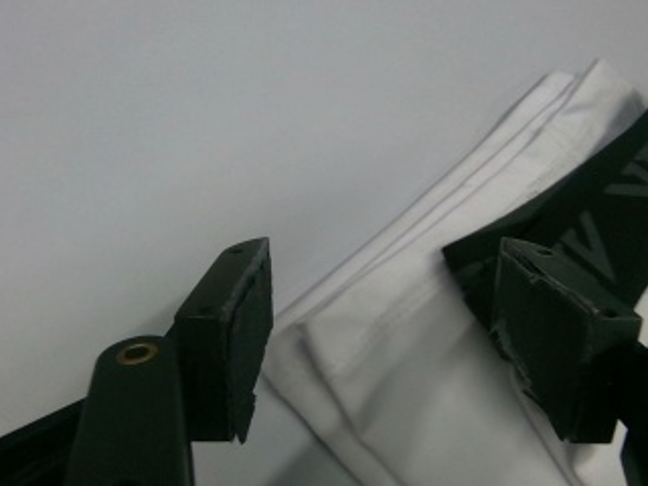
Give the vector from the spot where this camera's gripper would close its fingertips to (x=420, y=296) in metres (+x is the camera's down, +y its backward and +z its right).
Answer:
(0.008, -0.015, 0.013)

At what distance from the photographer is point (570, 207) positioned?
14.1 cm

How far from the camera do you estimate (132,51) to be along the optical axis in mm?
190

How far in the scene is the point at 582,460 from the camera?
0.345 feet

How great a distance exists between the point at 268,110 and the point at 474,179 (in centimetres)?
8.4

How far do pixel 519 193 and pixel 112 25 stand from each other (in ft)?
0.615

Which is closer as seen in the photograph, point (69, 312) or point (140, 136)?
point (69, 312)

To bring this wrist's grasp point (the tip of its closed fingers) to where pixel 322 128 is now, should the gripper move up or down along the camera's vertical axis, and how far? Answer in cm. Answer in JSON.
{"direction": "up", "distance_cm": 5.2}

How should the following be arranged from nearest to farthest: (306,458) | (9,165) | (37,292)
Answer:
(306,458), (37,292), (9,165)

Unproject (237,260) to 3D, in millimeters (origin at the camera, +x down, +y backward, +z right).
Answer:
(4, -90, -17)

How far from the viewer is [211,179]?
15.2cm

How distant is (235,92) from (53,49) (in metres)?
0.079

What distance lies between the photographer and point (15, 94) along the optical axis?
0.560ft

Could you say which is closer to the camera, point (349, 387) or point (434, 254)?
point (349, 387)

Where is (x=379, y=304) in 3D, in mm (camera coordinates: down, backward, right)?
(18, -126, 16)

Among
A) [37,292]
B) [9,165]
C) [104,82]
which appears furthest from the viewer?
[104,82]

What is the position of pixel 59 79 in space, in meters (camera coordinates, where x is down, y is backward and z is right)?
(-0.064, -0.177, -0.103)

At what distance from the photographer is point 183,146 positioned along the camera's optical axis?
0.160 m

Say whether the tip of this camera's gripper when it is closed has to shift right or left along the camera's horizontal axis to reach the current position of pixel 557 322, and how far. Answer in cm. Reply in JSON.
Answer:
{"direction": "right", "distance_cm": 2.5}

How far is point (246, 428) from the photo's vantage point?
79 mm

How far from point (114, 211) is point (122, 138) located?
3.4cm

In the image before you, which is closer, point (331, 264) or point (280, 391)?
point (280, 391)

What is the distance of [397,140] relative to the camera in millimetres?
164

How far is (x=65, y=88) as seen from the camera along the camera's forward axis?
174mm

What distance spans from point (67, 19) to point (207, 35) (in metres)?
0.062

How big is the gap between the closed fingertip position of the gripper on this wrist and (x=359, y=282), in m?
0.018

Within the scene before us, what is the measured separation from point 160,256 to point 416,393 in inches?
3.28
